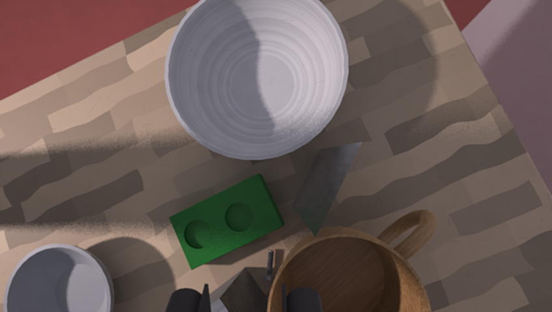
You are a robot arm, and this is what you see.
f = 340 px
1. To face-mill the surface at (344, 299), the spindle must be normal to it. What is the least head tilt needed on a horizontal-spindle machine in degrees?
90
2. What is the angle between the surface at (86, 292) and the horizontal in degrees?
0
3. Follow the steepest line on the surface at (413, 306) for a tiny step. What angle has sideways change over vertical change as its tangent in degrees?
2
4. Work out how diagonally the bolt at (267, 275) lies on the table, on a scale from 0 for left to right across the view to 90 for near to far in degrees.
85
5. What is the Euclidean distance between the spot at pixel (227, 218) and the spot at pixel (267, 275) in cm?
6
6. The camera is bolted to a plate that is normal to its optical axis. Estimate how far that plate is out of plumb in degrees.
82
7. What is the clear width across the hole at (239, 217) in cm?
2
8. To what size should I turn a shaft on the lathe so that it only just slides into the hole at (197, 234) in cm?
2
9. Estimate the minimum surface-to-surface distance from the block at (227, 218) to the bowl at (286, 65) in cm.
2
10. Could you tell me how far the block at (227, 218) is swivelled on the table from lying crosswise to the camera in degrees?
26
